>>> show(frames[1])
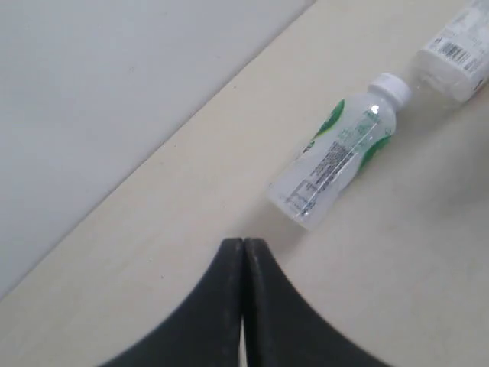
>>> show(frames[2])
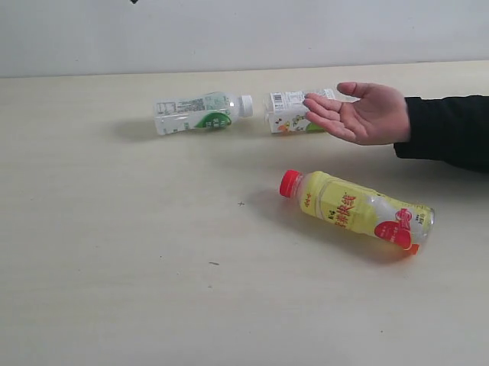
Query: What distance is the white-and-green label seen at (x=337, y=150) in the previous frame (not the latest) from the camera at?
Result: It's about 35.9 centimetres away.
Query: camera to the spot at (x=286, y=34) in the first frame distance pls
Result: About 49.4 centimetres.
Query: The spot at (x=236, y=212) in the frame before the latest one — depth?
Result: Close to 44.8 centimetres.
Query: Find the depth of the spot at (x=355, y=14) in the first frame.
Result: Roughly 46.3 centimetres.
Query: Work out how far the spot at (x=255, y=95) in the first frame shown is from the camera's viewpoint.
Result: The camera is 48.5 centimetres from the spot at (x=255, y=95) in the first frame shown.
